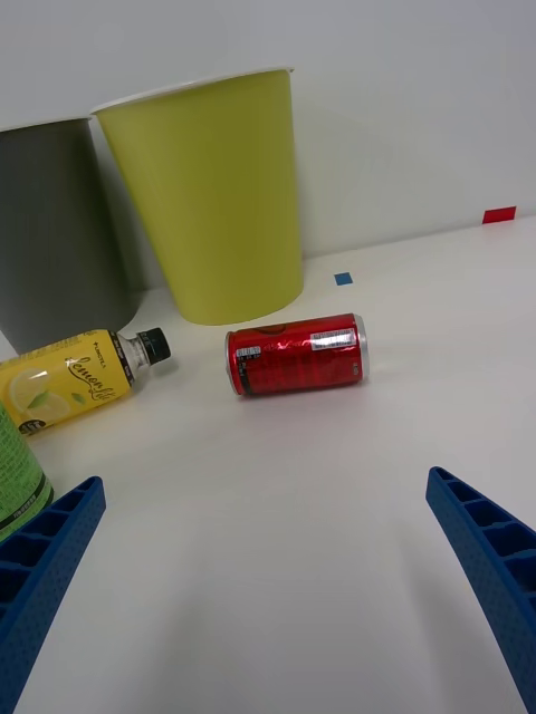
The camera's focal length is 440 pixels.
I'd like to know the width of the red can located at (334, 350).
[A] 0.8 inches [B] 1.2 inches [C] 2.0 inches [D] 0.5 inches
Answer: C
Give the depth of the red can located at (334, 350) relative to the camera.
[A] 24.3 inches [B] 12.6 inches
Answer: B
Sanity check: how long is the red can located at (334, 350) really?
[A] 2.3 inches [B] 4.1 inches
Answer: B
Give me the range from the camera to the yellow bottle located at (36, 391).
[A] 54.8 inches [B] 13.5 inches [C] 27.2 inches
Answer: B
